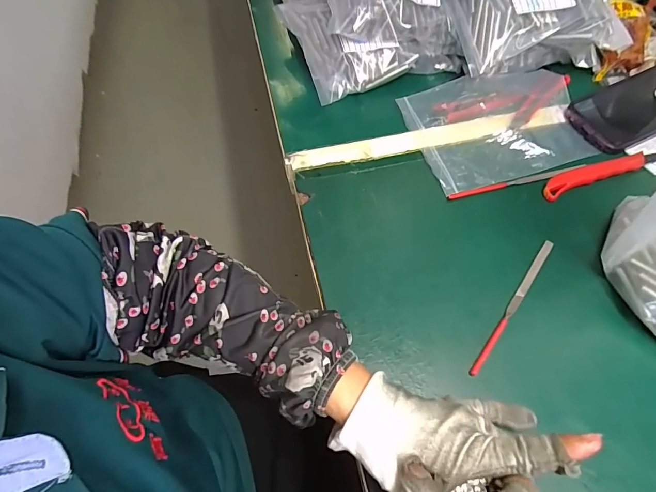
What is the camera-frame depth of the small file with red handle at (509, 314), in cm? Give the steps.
Edge pixels: (550, 241), (472, 376)
Real size across the line of sight: about 13.6 cm
Apparent size = sqrt((550 - 472)^2 + (376 - 241)^2) = 156 px
Focal length: about 390 px
Depth = focal length * real size / apparent size = 390 * 13.6 / 156 = 34.0 cm
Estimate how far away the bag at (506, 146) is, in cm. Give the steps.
Edge pixels: (408, 130), (568, 76)
Real size across the line of sight: about 19.3 cm
Apparent size = sqrt((568 - 408)^2 + (130 - 76)^2) = 169 px
Depth = focal length * real size / apparent size = 390 * 19.3 / 169 = 44.5 cm
